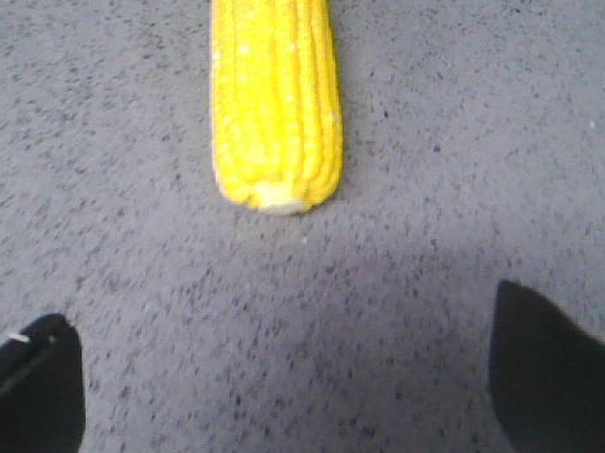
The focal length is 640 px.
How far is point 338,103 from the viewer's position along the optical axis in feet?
0.818

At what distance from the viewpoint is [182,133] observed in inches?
10.77

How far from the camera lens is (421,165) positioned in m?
0.281

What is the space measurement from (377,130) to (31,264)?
0.155m

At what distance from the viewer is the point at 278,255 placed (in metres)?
0.262

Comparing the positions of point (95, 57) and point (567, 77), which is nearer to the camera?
point (95, 57)

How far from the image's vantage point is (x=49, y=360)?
4.00 inches

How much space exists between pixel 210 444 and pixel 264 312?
51 millimetres

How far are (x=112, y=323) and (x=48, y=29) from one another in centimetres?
13.8

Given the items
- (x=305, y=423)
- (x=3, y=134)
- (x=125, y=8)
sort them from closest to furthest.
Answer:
(x=305, y=423)
(x=3, y=134)
(x=125, y=8)

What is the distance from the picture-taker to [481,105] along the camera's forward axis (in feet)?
0.964

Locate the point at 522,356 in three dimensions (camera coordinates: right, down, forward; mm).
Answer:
(36, 21, 108)

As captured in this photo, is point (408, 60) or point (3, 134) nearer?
point (3, 134)

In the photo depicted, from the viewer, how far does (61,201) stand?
258 mm

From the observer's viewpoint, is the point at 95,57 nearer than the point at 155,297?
No

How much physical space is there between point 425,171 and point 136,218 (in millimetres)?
125

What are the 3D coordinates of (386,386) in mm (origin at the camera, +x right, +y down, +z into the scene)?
(32, 61, 251)

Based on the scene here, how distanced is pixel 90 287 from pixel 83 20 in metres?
0.125

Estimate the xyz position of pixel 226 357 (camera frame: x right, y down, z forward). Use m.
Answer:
(-0.029, 0.050, 0.247)

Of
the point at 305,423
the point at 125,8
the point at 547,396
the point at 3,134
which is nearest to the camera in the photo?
the point at 547,396

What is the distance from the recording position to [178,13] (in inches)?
11.49

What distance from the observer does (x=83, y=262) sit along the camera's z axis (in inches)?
9.90
